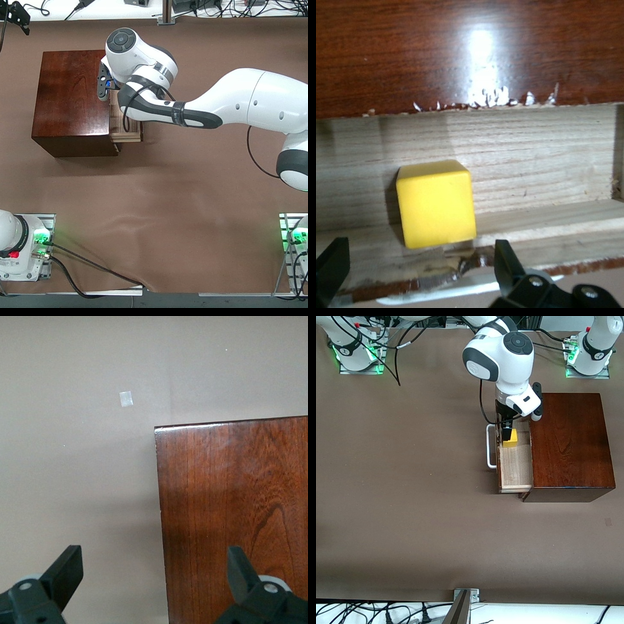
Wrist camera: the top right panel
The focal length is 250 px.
Gripper pointing at the yellow block located at (435, 203) with under 1 cm of offset from its axis?
Answer:
No
